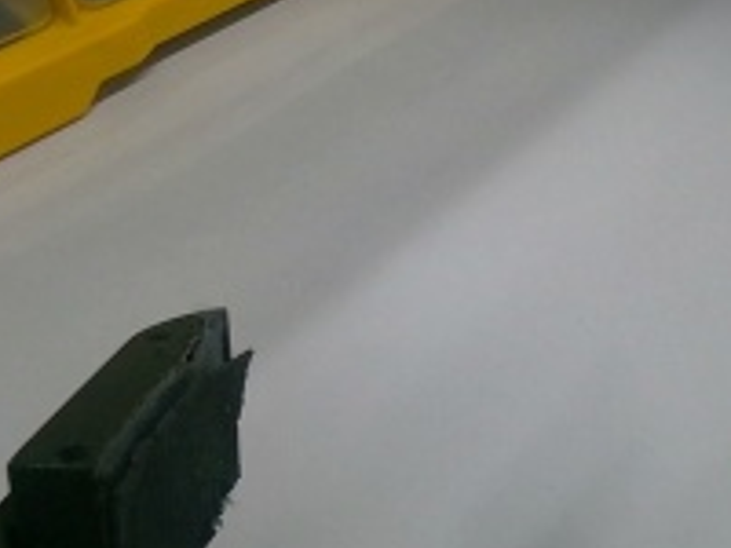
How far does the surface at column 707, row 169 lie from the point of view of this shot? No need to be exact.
About 10 inches
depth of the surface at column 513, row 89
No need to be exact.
About 11 inches
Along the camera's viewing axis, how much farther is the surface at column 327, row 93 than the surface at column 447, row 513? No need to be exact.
About 4 inches
